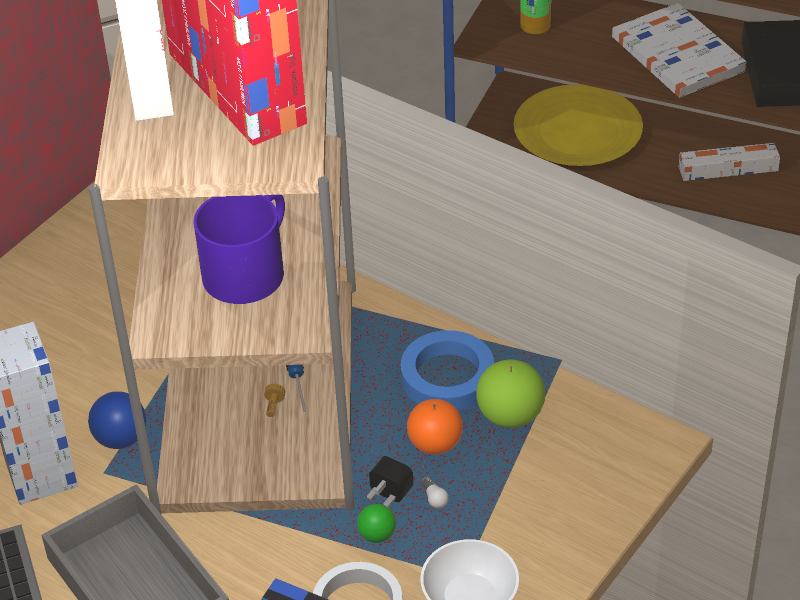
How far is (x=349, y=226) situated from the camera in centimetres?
230.6

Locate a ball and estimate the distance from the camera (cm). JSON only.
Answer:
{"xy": [376, 523], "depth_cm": 206.9}

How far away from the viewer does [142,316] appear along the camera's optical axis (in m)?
2.008

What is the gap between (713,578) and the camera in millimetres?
2627

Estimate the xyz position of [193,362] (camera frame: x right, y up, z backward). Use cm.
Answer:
(-21.4, -6.5, -196.9)

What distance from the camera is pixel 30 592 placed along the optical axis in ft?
6.706

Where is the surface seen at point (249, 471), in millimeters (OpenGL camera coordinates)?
(-171, -194, -2157)

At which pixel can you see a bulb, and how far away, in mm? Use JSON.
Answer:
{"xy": [434, 493], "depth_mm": 2117}

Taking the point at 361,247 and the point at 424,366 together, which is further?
the point at 361,247

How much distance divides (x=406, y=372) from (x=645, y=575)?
0.659 meters

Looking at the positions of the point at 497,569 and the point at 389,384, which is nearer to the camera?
the point at 497,569

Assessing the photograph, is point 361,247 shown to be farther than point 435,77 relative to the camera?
No

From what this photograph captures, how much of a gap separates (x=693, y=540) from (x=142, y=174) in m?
1.115

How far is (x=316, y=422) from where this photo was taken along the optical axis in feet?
7.240

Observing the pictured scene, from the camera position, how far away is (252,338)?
197.9 centimetres

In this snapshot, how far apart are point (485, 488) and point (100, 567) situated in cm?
43.7

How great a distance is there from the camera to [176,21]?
74.23 inches

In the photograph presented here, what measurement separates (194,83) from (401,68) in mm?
2221

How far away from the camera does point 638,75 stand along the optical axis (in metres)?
3.638
